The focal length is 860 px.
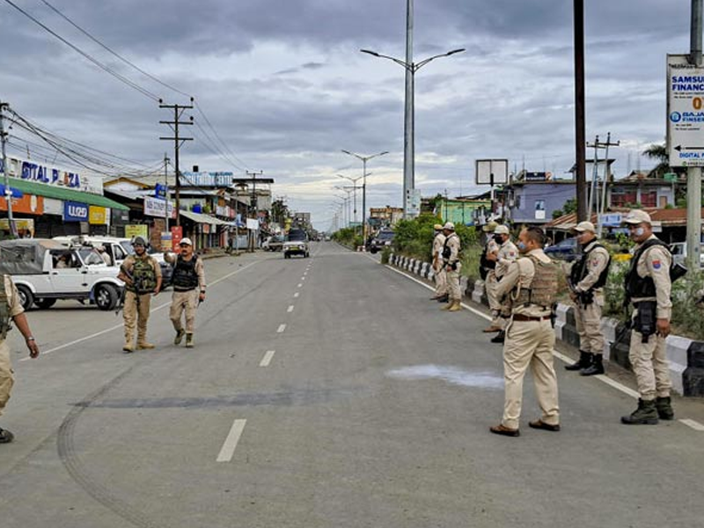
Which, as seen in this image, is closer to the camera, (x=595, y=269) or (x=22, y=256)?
(x=595, y=269)

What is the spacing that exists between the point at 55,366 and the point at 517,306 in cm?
749

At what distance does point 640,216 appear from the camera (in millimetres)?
8634

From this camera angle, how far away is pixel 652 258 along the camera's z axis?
840 cm

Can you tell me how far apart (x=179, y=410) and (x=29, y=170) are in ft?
114

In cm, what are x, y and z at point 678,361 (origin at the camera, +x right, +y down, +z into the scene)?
(372, 111, 1004)

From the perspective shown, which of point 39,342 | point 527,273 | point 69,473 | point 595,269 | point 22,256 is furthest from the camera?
point 22,256

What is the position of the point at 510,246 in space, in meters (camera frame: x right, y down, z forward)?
(2.66, -0.29, 14.62)

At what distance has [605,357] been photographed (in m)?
12.5

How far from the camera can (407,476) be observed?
21.1ft

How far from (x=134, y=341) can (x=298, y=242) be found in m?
53.8

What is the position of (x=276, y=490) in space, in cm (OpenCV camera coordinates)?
(-53, 159, 605)

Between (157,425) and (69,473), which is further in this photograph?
(157,425)

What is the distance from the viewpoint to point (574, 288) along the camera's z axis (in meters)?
11.2

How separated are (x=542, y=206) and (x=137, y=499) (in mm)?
75842

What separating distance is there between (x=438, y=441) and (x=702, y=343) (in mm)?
3849

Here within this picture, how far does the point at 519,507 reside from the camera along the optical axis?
5.71 metres

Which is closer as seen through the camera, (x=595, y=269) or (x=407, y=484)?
(x=407, y=484)

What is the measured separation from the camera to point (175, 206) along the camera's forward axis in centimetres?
6382

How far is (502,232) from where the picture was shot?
15.9 metres

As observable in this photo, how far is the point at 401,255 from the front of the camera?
147 feet

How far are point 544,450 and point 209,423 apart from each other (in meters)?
3.15

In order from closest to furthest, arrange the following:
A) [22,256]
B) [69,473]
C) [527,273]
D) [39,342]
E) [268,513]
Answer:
[268,513] < [69,473] < [527,273] < [39,342] < [22,256]
